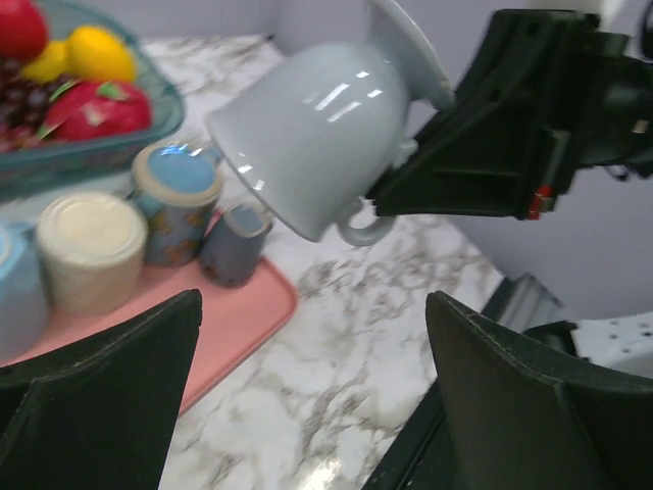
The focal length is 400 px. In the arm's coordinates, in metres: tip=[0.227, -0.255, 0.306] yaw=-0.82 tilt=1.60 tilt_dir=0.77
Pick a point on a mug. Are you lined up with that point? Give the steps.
Mug: at (232, 247)
Where the gripper would land if it went straight down: (177, 472)
Error right in the image ≈ -0.005 m, ignoring height (the point only appears right of the landing spot because of the viewpoint)
Error up in the image ≈ 0.195 m
Image right, in the arm's axes = (cos(yaw), sin(yaw)) = (cos(-0.82), sin(-0.82)) = (0.682, -0.731)
Image up, in the arm's axes = (-sin(yaw), cos(yaw)) = (0.731, 0.682)
Move = error right × image right + error up × image up = -0.005 × (0.682, -0.731) + 0.195 × (0.731, 0.682) = (0.139, 0.137) m
Target = tip + move = (0.227, -0.255) + (0.139, 0.137) = (0.366, -0.118) m
Length of the move = √(0.139² + 0.137²) = 0.195 m
Lined up (within 0.02 m)? 0.195 ≥ 0.02, so no
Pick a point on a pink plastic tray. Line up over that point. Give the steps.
Pink plastic tray: at (241, 316)
Where the gripper would land if it went straight down: (177, 472)
Error right in the image ≈ 0.031 m
Error up in the image ≈ 0.160 m
Image right, in the arm's axes = (cos(yaw), sin(yaw)) = (cos(-0.82), sin(-0.82)) = (0.682, -0.731)
Image up, in the arm's axes = (-sin(yaw), cos(yaw)) = (0.731, 0.682)
Move = error right × image right + error up × image up = 0.031 × (0.682, -0.731) + 0.160 × (0.731, 0.682) = (0.138, 0.086) m
Target = tip + move = (0.227, -0.255) + (0.138, 0.086) = (0.365, -0.169) m
Length of the move = √(0.138² + 0.086²) = 0.163 m
Lined up before the move (within 0.02 m)? 0.163 ≥ 0.02, so no
